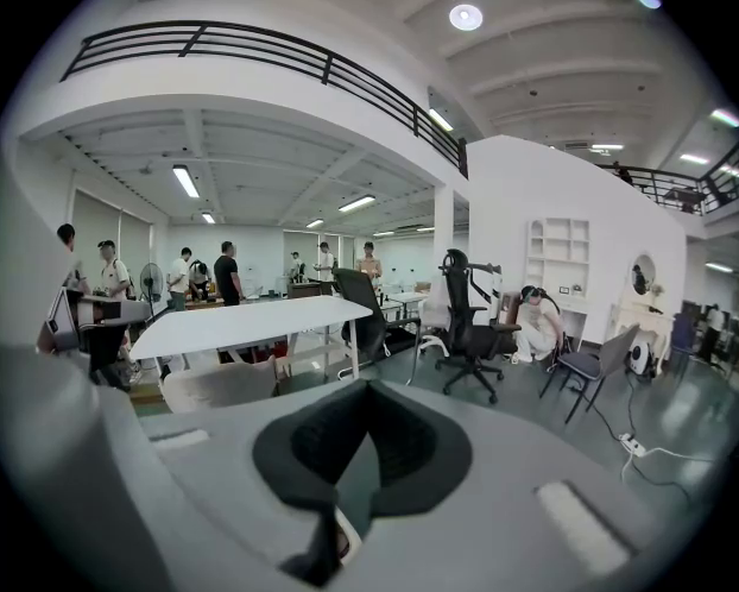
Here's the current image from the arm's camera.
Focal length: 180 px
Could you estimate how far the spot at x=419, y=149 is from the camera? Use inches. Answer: The camera is 80 in from the spot at x=419, y=149.
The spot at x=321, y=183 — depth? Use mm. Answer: That's 2815 mm.
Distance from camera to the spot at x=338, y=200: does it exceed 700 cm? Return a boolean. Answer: false
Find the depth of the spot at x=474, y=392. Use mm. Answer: Close to 1299 mm.
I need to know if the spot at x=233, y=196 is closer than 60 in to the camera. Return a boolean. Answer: false
